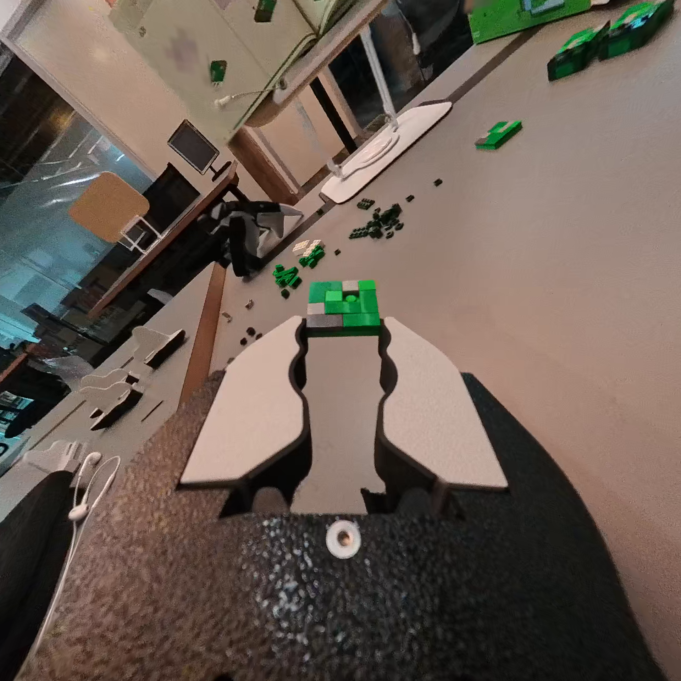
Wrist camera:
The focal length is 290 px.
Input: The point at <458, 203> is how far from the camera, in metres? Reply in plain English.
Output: The camera is separated from the point at <458, 203> by 0.287 metres.
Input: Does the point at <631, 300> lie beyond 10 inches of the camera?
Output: no
